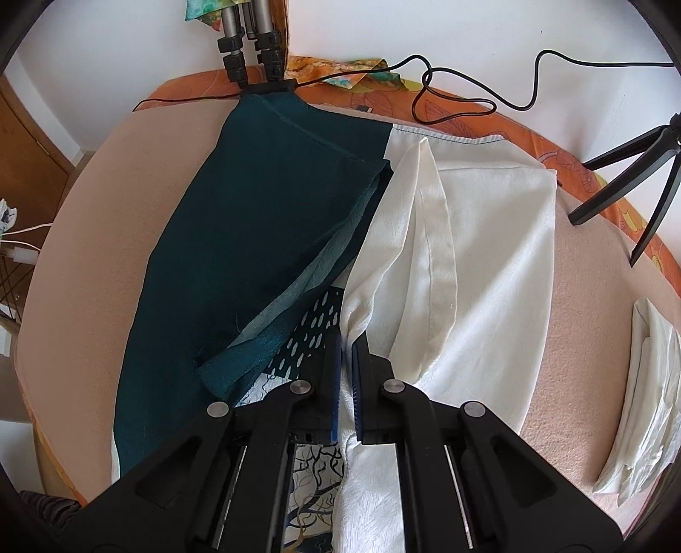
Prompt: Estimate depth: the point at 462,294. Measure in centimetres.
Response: 15.5cm.

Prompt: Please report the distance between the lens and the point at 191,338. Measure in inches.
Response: 5.6in.

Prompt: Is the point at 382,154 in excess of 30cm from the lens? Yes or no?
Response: No.

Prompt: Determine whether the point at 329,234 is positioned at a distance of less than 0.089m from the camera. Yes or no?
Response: No.

